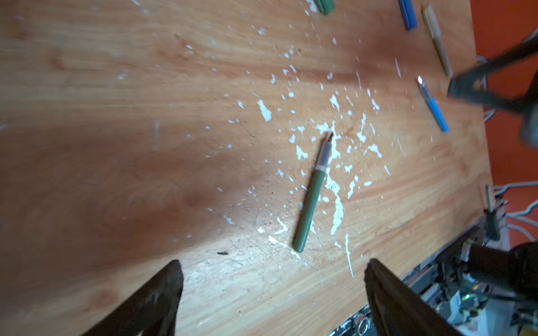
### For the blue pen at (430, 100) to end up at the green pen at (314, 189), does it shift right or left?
left

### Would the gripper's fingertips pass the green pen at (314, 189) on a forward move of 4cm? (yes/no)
no

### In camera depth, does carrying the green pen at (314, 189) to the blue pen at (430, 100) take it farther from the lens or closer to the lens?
farther

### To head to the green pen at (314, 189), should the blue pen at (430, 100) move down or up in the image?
down

